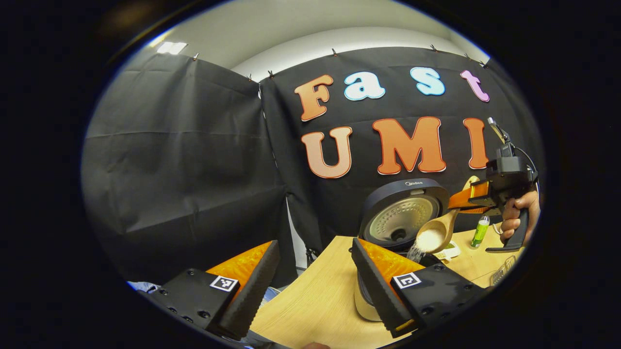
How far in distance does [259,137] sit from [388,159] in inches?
31.46

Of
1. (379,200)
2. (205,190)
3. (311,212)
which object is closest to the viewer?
(379,200)

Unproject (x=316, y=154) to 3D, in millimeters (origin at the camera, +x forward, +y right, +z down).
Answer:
(929, 31, -157)

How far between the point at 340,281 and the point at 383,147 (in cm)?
70.5

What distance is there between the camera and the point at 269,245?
5.23 inches

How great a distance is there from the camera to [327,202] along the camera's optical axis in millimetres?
963

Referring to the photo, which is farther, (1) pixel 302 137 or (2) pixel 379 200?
(1) pixel 302 137

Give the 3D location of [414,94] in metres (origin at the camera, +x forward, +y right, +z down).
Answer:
(0.566, 0.541, -0.495)

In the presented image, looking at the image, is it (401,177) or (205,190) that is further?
(401,177)

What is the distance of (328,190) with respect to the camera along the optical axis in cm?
94.0

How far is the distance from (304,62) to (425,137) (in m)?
1.025

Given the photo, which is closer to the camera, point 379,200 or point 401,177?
point 379,200

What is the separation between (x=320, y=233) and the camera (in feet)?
3.621

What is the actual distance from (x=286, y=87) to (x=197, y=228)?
1.149 metres

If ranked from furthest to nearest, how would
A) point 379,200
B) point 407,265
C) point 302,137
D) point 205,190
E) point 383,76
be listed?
point 302,137 → point 383,76 → point 205,190 → point 379,200 → point 407,265

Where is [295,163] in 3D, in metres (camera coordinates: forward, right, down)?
(1.041, -0.107, -0.109)

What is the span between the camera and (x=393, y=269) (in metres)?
0.078

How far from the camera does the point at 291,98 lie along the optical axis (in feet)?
3.136

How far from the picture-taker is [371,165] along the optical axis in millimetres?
760

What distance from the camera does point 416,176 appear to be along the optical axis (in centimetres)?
63.7

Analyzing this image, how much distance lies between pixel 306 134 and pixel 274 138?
9.56 inches

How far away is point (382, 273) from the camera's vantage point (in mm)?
76

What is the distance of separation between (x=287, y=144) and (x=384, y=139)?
0.620 meters
